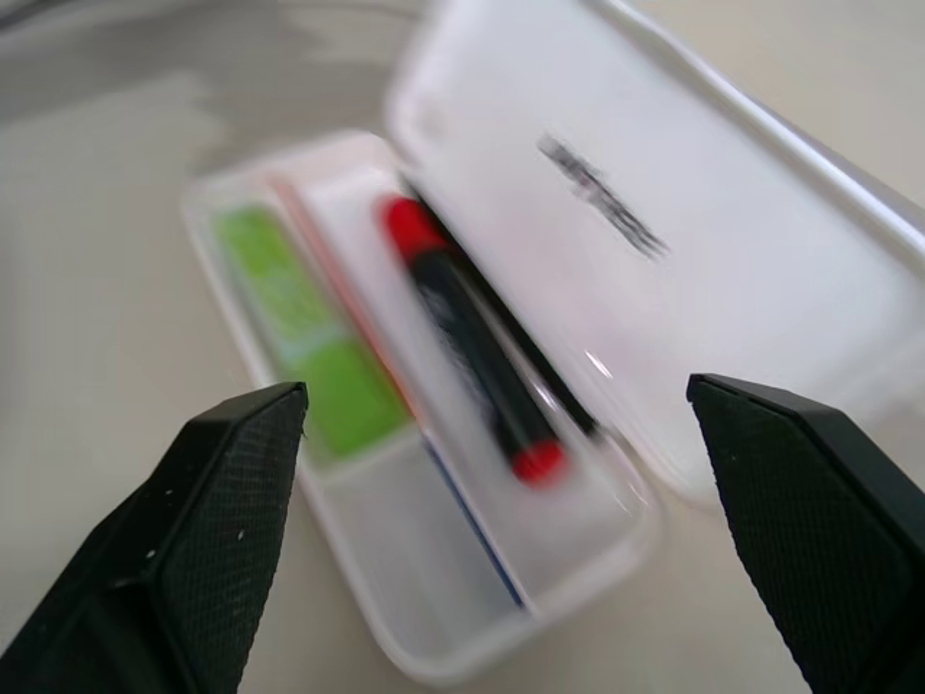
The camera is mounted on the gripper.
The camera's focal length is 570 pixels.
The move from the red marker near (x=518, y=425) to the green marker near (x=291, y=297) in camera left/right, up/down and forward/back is 3.3 in left, 1.8 in up and 1.5 in forward.
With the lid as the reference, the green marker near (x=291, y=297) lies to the left in the picture.
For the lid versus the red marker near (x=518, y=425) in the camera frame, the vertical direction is up.
